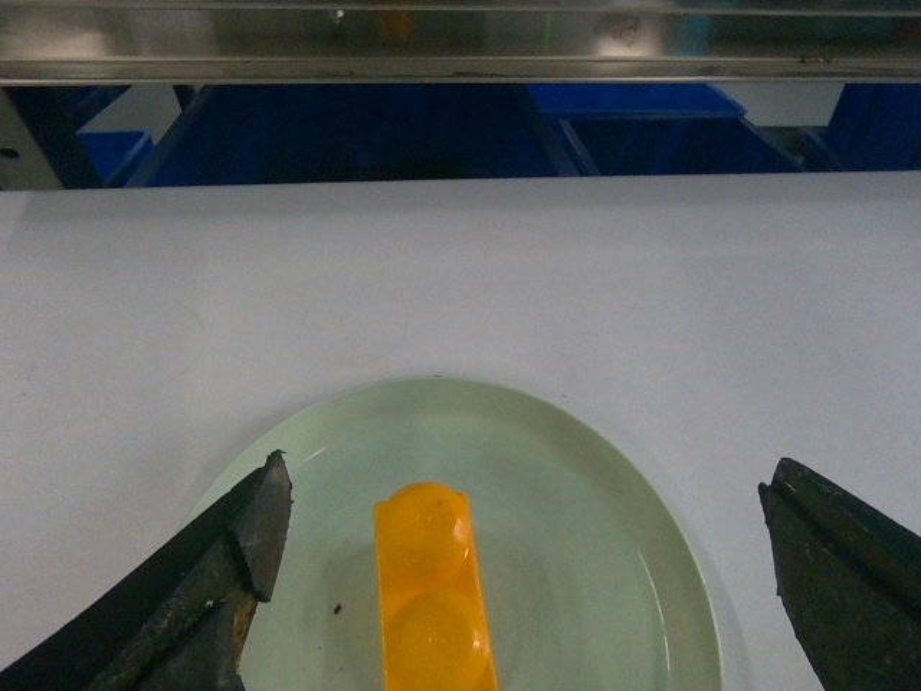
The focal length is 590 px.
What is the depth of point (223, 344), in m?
0.27
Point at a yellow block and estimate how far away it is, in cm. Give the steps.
Location: (432, 590)
Edge pixels: (377, 591), (479, 585)
Apparent size = √((479 − 377)² + (591 − 585)²) = 102 px
Physical size ≈ 2.8 cm
Distance = focal length × physical size ÷ apparent size = 590 × 2.8 ÷ 102 = 16.2 cm
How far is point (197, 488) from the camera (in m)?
0.23
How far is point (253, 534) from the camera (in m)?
0.09
